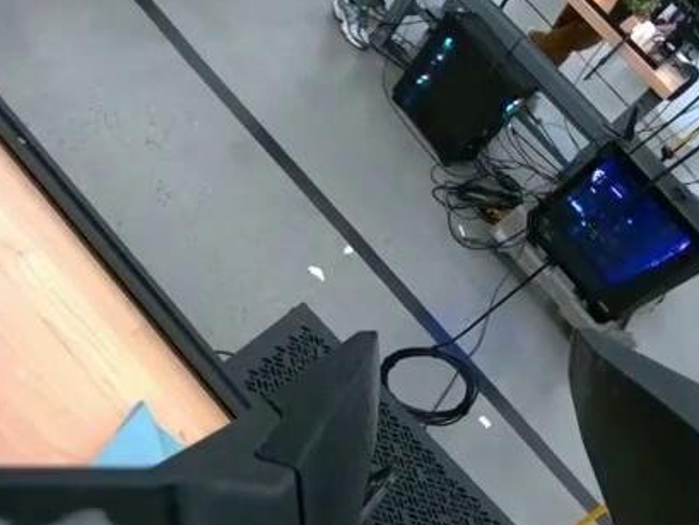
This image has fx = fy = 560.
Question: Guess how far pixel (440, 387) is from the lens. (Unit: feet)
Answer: 6 ft

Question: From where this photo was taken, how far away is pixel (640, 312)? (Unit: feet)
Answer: 8 ft

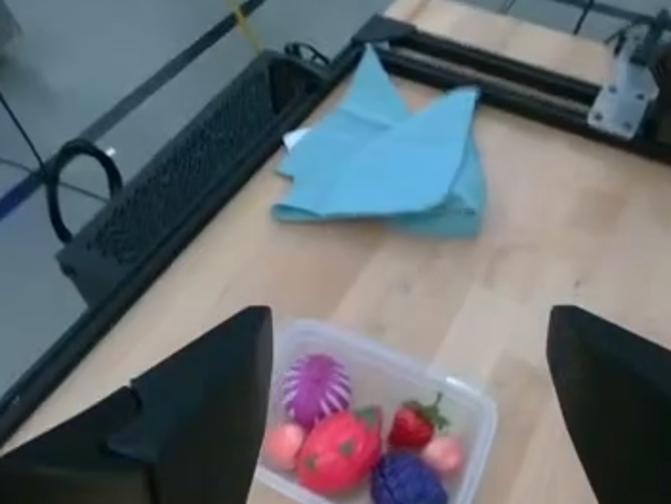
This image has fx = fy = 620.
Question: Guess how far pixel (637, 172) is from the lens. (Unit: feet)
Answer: 2 ft

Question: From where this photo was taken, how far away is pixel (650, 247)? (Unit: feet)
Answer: 2 ft

